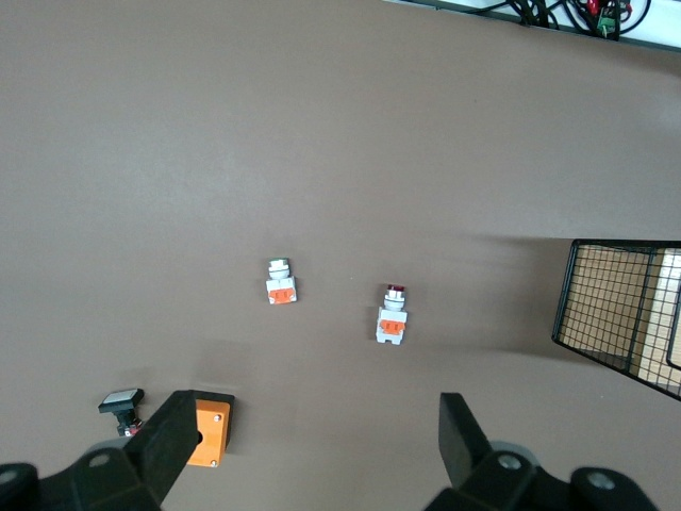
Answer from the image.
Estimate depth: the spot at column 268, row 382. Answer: approx. 61.2 centimetres
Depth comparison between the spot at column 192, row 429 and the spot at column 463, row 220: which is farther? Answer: the spot at column 463, row 220
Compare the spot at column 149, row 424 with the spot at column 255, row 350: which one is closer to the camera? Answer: the spot at column 149, row 424
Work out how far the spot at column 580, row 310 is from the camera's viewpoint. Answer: approx. 57.8 centimetres
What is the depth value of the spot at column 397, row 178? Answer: approx. 59.7 centimetres
